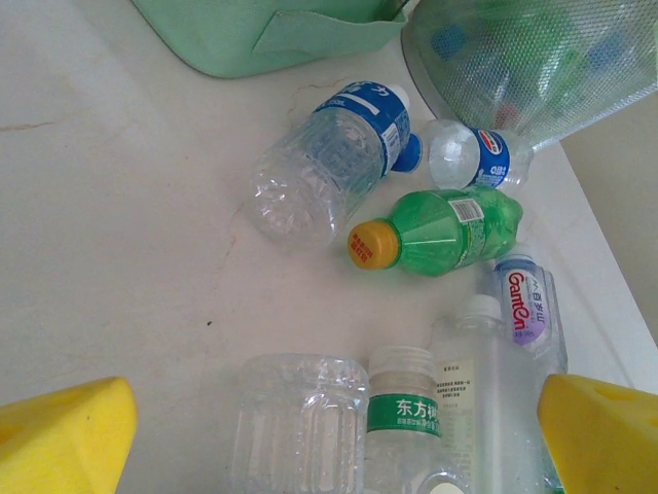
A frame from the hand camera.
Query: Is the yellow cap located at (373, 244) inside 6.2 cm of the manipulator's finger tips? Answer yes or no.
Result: no
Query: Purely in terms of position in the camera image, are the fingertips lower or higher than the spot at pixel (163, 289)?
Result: The fingertips are lower in the camera image.
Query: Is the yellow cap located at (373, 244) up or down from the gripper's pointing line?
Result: In the tool frame, the vertical direction toward the yellow cap located at (373, 244) is down.
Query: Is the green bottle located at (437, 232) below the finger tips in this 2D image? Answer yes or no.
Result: No.
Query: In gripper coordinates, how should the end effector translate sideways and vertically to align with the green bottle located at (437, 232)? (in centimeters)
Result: Move 6.6 cm to the right and 3.2 cm down.
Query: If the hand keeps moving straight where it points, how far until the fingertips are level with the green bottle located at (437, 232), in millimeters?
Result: About 169 mm along the axis.
